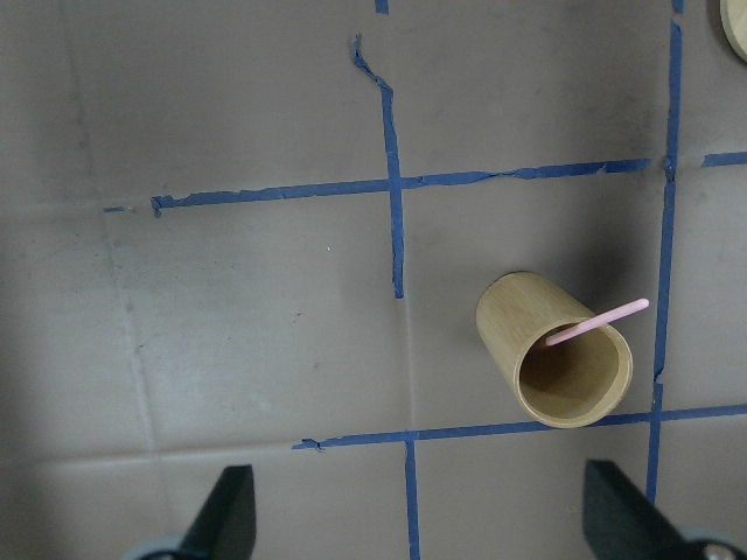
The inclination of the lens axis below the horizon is 76°.
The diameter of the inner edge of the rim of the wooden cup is 75 millimetres.
